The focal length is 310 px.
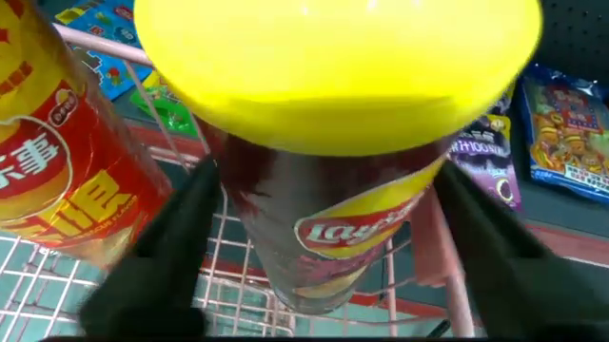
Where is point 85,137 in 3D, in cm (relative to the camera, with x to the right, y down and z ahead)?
(-8.3, -1.6, 11.7)

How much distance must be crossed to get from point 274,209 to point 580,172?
20.93 inches

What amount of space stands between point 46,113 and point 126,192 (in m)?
0.055

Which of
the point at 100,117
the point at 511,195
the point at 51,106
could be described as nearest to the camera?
the point at 51,106

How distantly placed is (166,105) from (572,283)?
40.8 cm

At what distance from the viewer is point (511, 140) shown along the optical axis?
46.6 centimetres

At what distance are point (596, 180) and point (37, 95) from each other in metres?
0.595

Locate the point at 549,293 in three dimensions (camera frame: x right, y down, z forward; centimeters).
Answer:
(5.7, 2.6, 7.1)

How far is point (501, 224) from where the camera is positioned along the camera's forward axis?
9.2cm

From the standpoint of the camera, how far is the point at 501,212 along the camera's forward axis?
0.094 metres

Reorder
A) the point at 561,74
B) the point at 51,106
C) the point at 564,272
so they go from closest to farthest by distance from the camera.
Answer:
the point at 564,272, the point at 51,106, the point at 561,74

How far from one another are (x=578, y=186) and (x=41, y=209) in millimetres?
568

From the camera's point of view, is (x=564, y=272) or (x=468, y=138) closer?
(x=564, y=272)

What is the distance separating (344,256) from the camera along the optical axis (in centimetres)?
10.1

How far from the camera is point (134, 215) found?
160 mm

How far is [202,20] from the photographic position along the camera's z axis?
56 mm

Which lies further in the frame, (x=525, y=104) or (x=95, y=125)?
(x=525, y=104)

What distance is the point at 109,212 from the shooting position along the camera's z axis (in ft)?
0.475

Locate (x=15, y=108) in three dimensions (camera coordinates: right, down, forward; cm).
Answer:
(-8.6, -2.1, 9.2)

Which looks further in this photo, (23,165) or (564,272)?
(23,165)

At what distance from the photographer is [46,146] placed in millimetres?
105

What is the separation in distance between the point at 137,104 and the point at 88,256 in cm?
28.3

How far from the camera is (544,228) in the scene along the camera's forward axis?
41.8 centimetres
